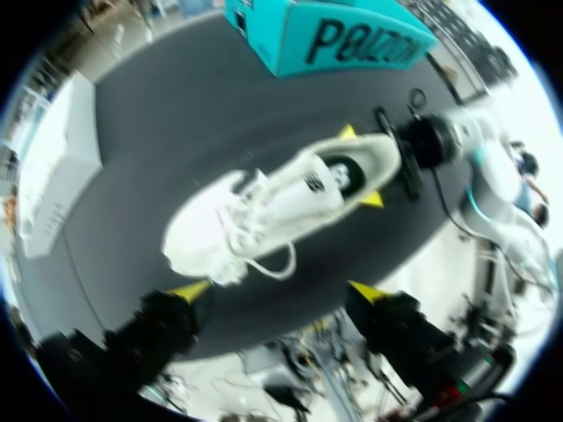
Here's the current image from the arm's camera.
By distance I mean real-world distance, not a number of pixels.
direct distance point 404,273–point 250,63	154.9 centimeters.
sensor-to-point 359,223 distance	27.2 centimeters.
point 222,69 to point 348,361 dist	135.6 centimeters.
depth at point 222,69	23.8 centimeters.
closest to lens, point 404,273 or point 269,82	Point 269,82.
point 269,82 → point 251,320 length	38.1 centimeters.
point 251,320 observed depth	25.1 centimeters.
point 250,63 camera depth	24.4 centimeters.
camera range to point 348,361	80.7 centimeters.
